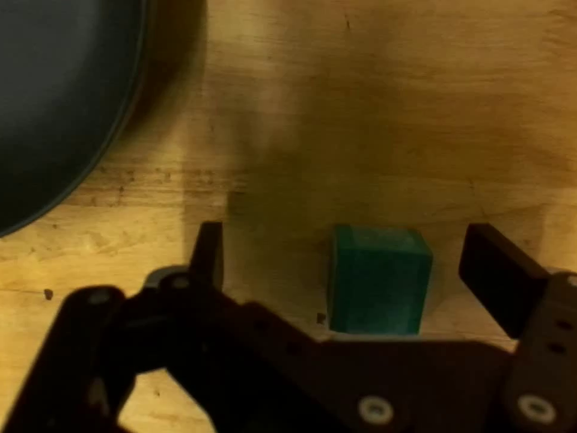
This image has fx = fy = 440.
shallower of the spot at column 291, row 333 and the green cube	the spot at column 291, row 333
